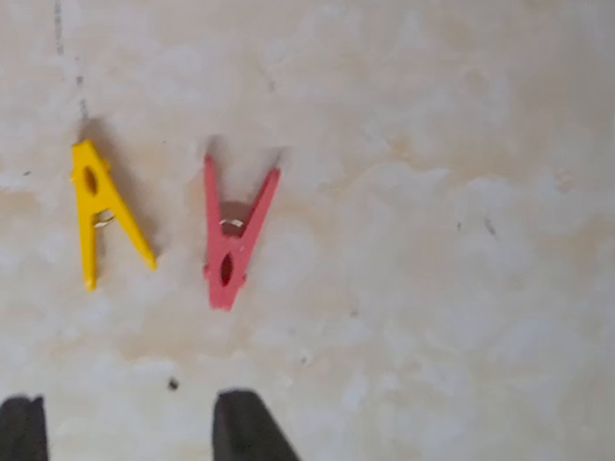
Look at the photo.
Along the camera's viewing axis, the spot at (583, 57) is 10.6 inches out.
The range from the camera to the red clothespin at (233, 240) is 9.3 inches.
From the viewpoint of this photo, the yellow clothespin at (101, 218) is 9.1 inches away.
